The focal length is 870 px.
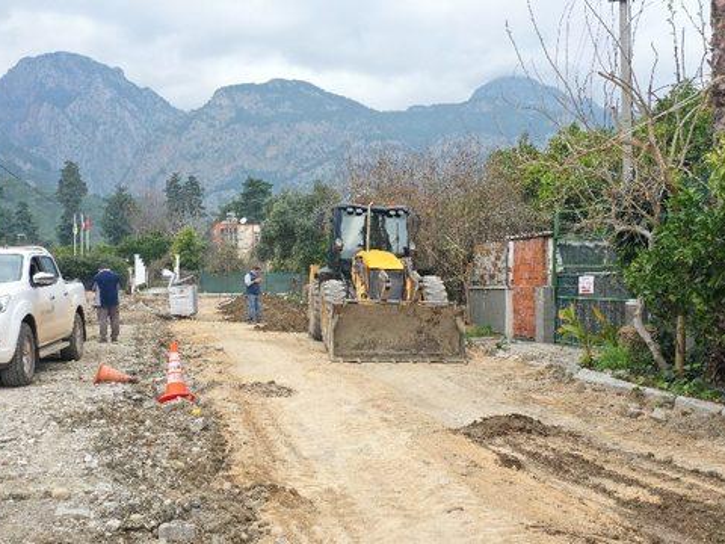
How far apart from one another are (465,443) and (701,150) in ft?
32.0

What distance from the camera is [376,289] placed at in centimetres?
1561

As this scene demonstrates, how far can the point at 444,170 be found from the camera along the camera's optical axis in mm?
26963

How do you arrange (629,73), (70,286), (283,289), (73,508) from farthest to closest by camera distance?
(283,289)
(70,286)
(629,73)
(73,508)

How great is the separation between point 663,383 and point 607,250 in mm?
4264

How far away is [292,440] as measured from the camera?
8.08 meters

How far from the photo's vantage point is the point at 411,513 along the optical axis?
18.7ft

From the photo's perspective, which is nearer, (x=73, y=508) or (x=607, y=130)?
(x=73, y=508)

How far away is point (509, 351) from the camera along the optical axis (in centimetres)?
1591

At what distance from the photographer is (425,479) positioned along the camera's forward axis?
652 centimetres

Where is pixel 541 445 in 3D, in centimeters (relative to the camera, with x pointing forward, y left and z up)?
(788, -163, -157)

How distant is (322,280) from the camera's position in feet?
59.3

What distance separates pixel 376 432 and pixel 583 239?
28.0 ft

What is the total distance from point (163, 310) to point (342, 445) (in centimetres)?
2556

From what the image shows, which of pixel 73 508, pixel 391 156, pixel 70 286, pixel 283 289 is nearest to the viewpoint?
pixel 73 508

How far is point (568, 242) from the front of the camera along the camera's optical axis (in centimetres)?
1620

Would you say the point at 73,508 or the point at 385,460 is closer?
the point at 73,508

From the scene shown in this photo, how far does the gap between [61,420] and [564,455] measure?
4.80 metres

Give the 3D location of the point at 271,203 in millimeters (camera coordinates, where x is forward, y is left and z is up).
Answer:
(46638, 4901, 3688)

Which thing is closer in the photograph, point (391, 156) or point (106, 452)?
point (106, 452)

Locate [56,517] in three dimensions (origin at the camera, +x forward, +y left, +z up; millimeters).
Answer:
(5321, 1868, -1500)

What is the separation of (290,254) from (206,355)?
28.2 meters

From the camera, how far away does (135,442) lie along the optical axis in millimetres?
7748
